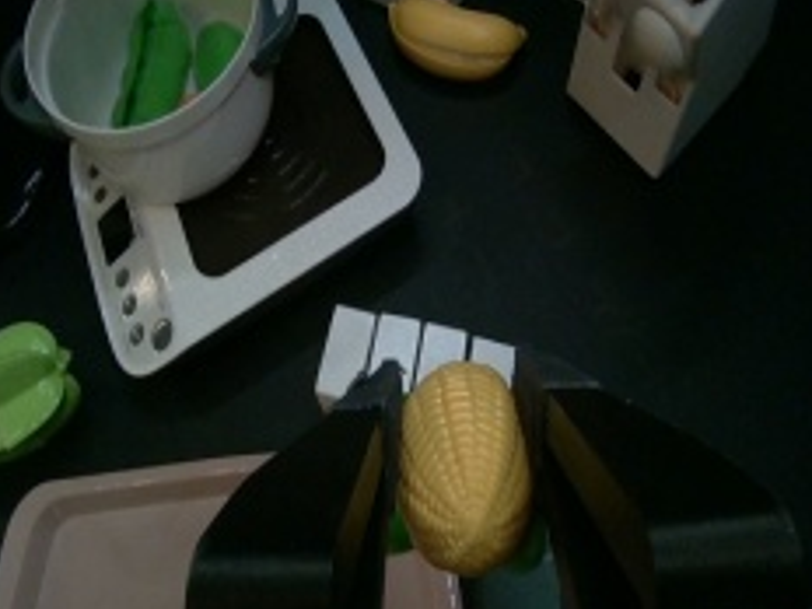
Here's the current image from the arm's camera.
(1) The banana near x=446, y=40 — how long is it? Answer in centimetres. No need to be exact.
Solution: 8 cm
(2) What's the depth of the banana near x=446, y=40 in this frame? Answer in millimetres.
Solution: 338 mm
